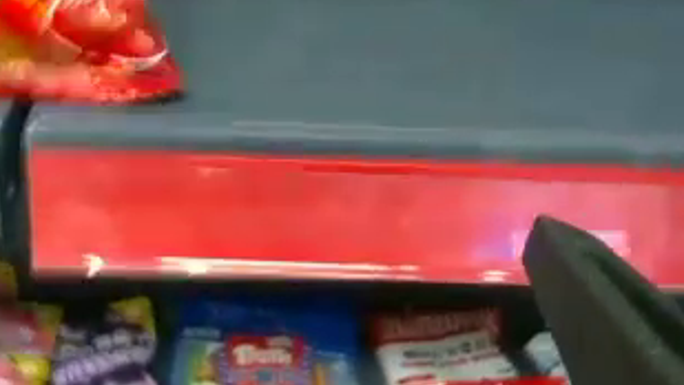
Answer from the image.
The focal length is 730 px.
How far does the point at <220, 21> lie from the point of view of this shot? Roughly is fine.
Approx. 27 cm.
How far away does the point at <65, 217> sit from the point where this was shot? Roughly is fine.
Approx. 20 cm.
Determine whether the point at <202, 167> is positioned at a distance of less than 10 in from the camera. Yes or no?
Yes.
